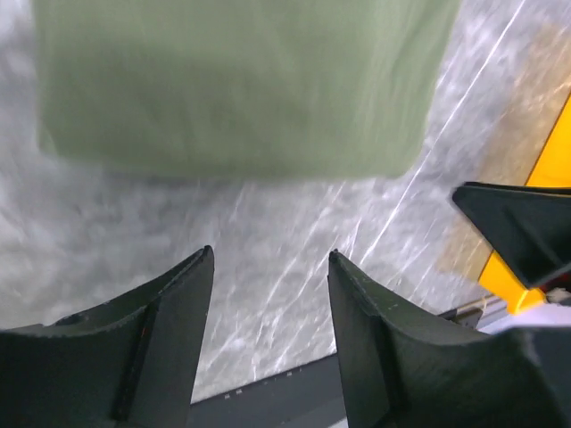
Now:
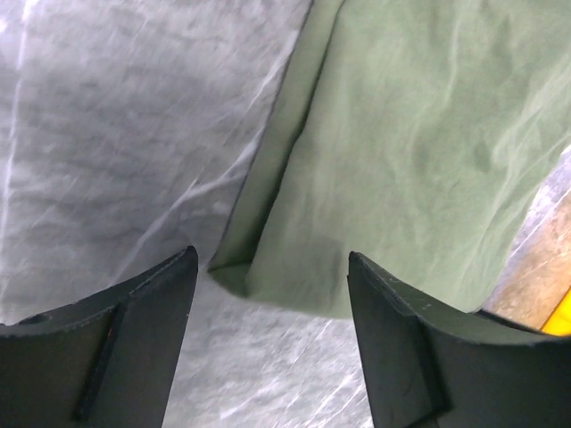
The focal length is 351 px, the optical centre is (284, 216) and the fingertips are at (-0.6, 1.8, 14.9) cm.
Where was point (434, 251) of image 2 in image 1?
[309, 83]
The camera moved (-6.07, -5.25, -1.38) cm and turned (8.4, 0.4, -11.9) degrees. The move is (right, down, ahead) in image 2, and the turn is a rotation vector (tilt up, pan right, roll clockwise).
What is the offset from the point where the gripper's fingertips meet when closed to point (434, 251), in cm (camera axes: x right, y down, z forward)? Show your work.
In image 1: (309, 83)
Lens distortion: small
Corrected for the turn = (309, 83) rotated by (-8.4, -0.4, 11.9) degrees = (326, 146)
Disparity in x = 326 − 434 = -108 px
Pixels from centre = 326 − 284 = 42 px
Depth = (focal length × move right − pixels from centre × move ahead) ÷ disparity = (351 × (-6.07) − 42 × (-1.38)) ÷ (-108) = (-2130.57 − (-57.96)) ÷ (-108) = -2072.61 ÷ (-108) = 19.2 cm
Right of the camera = (x − centre x) × depth ÷ focal length = (434 − 284) × 19.2 ÷ 351 = 8.2 cm
Down from the camera = (y − centre y) × depth ÷ focal length = (251 − 216) × 19.2 ÷ 351 = 1.9 cm
Offset = (right, down, depth) − fingertips = (8.2, 1.9, 19.2) − (-0.6, 1.8, 14.9) = (8.8, 0.1, 4.3) cm
Would the fingertips close on that exact spot? no
